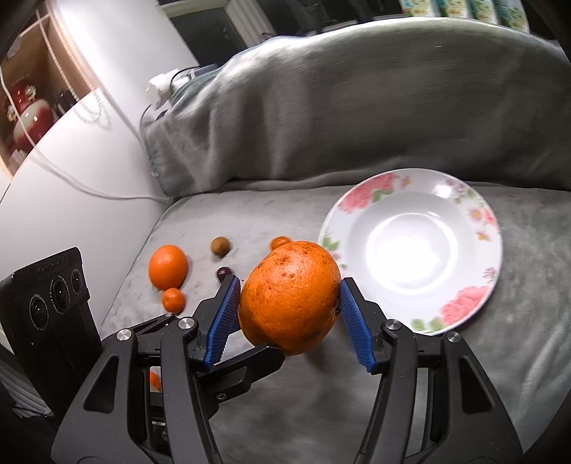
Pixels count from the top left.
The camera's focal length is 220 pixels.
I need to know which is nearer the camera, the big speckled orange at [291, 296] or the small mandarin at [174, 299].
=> the big speckled orange
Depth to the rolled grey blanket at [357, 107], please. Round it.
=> roughly 20 cm
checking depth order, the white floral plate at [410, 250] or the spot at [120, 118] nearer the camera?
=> the white floral plate at [410, 250]
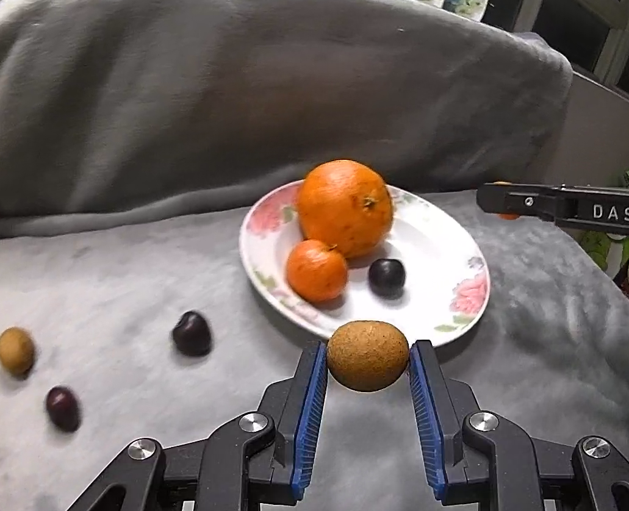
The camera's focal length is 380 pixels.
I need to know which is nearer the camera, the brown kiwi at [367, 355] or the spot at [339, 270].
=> the brown kiwi at [367, 355]
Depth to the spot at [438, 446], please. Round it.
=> roughly 7 cm
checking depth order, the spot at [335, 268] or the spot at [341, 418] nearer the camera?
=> the spot at [341, 418]
